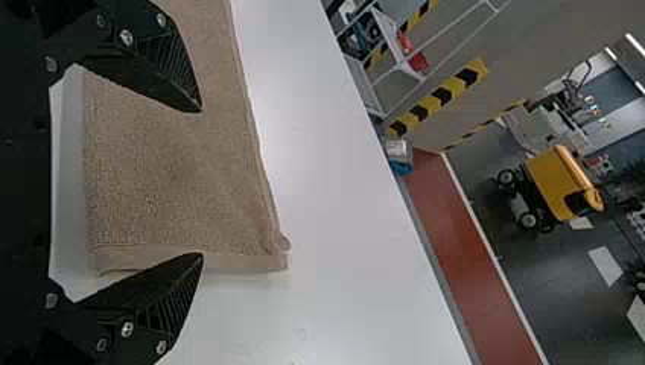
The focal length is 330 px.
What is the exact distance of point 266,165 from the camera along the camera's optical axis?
37.1 cm

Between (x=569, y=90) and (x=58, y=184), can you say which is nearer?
(x=58, y=184)

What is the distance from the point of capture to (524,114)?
5976 mm

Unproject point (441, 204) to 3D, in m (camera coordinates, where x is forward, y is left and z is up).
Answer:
(2.540, -0.881, -0.181)

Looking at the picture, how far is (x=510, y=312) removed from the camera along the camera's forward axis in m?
2.398

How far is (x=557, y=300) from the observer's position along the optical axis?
3174 millimetres

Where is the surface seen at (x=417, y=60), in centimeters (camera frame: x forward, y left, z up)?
(209.7, -57.4, 77.1)

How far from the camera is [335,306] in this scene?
0.335 meters

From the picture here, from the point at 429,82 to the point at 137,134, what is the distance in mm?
2201

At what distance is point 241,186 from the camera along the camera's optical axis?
328mm

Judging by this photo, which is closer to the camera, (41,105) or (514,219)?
(41,105)

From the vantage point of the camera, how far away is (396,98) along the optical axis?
2.393m

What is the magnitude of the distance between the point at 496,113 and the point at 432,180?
2.313 feet

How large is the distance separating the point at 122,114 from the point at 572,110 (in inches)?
468.12

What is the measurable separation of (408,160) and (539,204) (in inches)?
88.43

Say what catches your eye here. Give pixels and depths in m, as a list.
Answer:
- yellow machine [563, 183]: 3.306 m

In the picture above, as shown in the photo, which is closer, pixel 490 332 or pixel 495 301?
pixel 490 332

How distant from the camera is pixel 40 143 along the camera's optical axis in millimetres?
101
